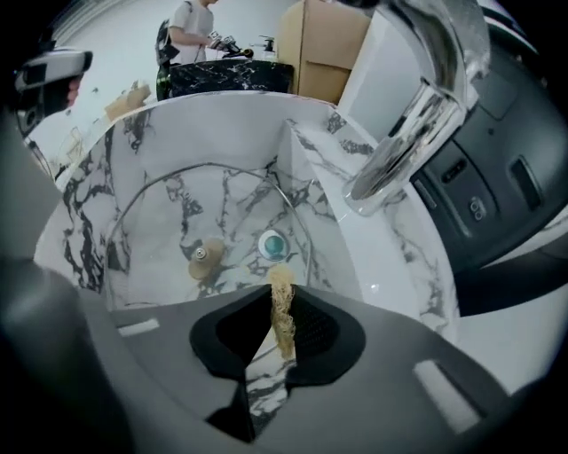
[request] quick q: the marble sink @ (x=351, y=213) under 6 cm from the cam?
[reply] no
[request] At what distance from the camera does the lid @ (x=169, y=207) appear?
[reply] The lid @ (x=169, y=207) appears at a camera distance of 22 cm.
[request] Is pixel (x=184, y=129) nearer to the point the photo was taken from than pixel (x=341, y=271)?
[reply] no
[request] Estimate depth: pixel (x=354, y=119).
[reply] The range from the camera to pixel (x=354, y=119) is 46 cm.
[request] Which one is farther, camera-wise: pixel (x=276, y=310) or pixel (x=242, y=304)?
[reply] Between pixel (x=276, y=310) and pixel (x=242, y=304), the more distant from the lens is pixel (x=276, y=310).
[request] i need the depth for pixel (x=251, y=162)
[reply] Pixel (x=251, y=162) has a depth from the camera of 30 cm.
[request] need distance the lid @ (x=169, y=207) to the marble sink @ (x=351, y=213)
[reply] Measured point to point, the lid @ (x=169, y=207) and the marble sink @ (x=351, y=213) are 32 cm apart.
[request] depth from camera for pixel (x=352, y=212)
[reply] Pixel (x=352, y=212) sits 14 cm from the camera.
